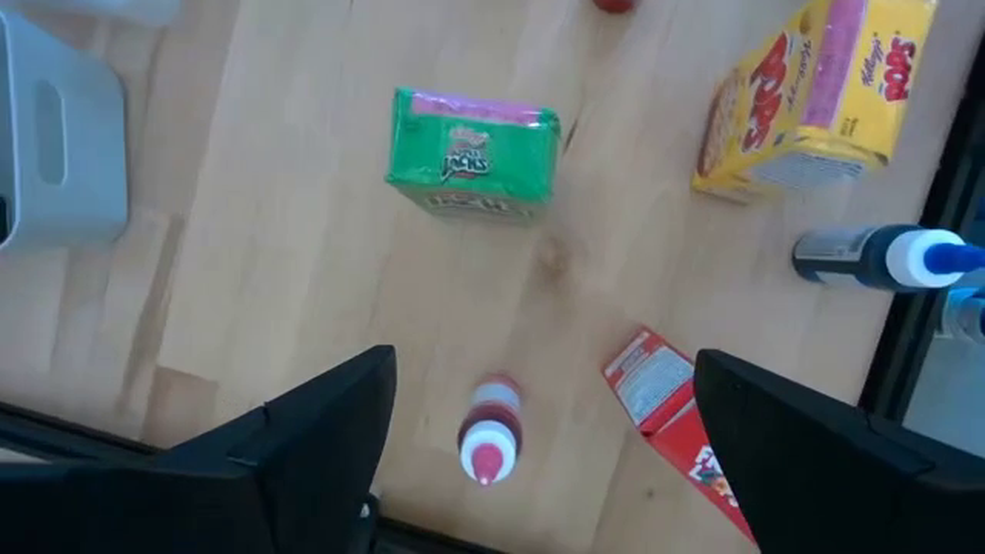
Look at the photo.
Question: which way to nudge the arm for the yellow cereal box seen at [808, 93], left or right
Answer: I'm going with right.

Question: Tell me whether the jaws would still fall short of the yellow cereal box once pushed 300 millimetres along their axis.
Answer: Nope.

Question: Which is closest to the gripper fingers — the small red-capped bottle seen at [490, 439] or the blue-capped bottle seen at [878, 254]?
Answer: The small red-capped bottle is the nearer one.

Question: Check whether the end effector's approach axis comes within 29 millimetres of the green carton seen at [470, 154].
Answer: Nope.

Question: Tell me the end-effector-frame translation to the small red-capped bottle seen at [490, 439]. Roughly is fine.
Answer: It's 14 millimetres to the left, 100 millimetres down and 106 millimetres forward in the gripper's frame.

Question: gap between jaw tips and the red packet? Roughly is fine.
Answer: About 130 millimetres from the red packet.

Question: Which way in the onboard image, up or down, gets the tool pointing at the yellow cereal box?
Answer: It's up.

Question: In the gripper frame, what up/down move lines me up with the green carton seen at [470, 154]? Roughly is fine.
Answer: In the gripper's frame, the vertical correction needed to align with the green carton seen at [470, 154] is 35 millimetres up.

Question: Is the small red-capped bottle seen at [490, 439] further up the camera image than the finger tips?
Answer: Nope.

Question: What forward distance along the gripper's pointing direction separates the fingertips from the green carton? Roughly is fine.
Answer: Estimated 116 millimetres.

